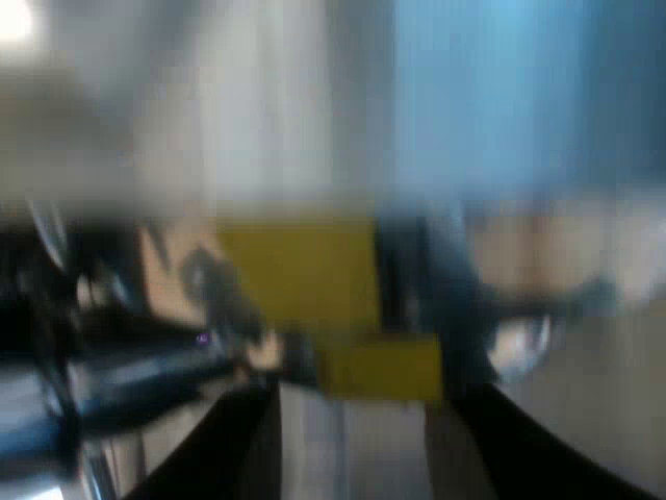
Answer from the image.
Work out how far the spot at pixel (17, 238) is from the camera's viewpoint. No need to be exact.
approx. 15 cm

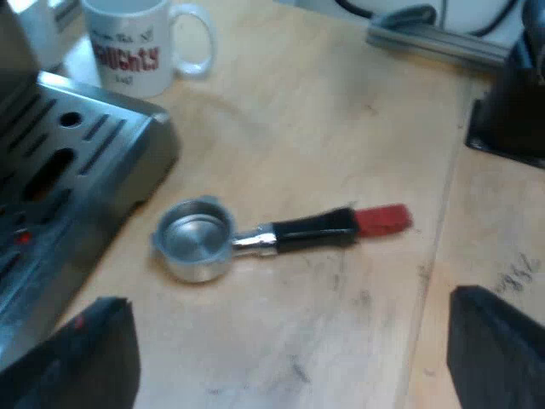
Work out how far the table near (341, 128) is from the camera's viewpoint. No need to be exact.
approx. 53 cm

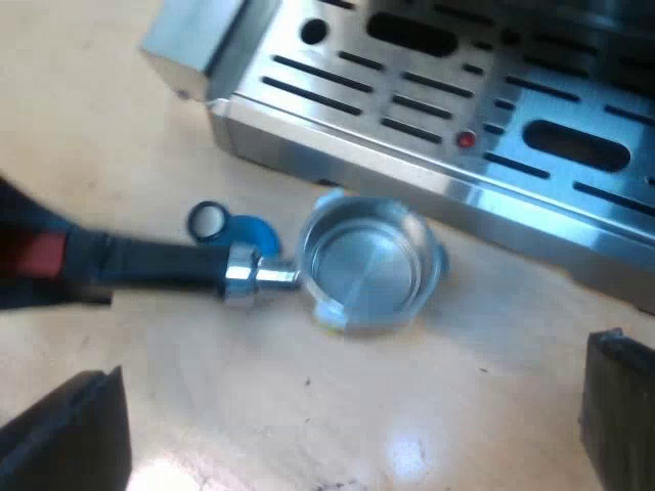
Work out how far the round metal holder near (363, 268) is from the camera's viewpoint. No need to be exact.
approx. 31 cm

